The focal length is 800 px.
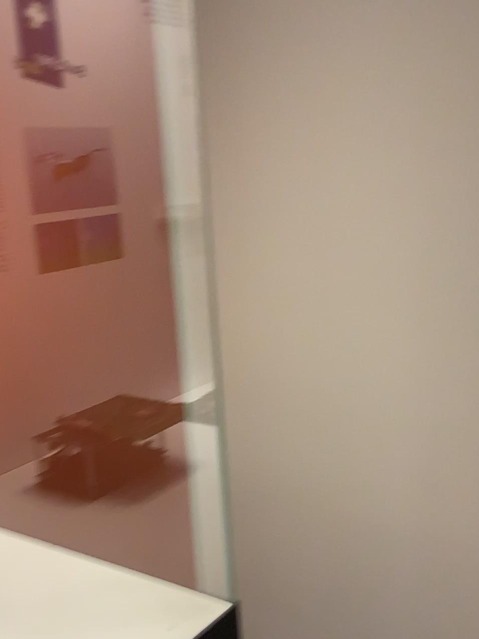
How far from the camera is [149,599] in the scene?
92cm

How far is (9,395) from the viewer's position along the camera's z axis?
1408 mm

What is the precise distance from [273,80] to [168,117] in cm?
38

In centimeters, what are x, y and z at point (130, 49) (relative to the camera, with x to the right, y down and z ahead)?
(-22, -55, 161)

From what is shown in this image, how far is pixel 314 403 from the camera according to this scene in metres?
1.64

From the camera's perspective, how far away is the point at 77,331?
157cm

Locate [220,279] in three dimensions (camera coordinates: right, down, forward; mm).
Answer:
(-40, -84, 1674)

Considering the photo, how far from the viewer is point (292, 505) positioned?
1.73 metres

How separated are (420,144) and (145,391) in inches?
29.9

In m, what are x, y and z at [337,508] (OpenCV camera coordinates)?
(0.20, 0.39, 1.66)

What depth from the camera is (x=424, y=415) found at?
1.51 metres

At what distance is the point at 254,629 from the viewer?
186 centimetres

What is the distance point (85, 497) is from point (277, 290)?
0.58m

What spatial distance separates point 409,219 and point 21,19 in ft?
2.49

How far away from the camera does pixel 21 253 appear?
140cm

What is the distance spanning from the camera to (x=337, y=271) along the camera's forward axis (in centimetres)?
155

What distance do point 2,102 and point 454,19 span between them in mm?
766

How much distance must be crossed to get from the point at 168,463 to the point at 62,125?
648 millimetres
